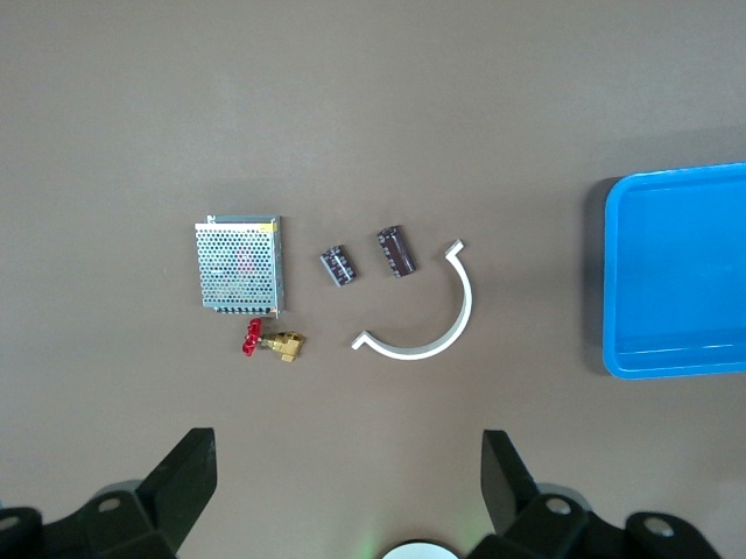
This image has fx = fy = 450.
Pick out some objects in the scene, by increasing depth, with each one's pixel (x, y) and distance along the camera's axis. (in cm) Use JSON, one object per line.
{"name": "metal power supply", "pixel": [240, 262], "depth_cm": 57.1}
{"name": "black capacitor", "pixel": [391, 239], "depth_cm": 57.2}
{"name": "black capacitor", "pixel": [335, 260], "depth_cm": 57.3}
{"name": "blue plastic tray", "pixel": [675, 305], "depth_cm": 58.6}
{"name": "white curved handle", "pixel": [443, 342], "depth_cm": 59.7}
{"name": "brass valve", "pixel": [288, 345], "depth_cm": 61.0}

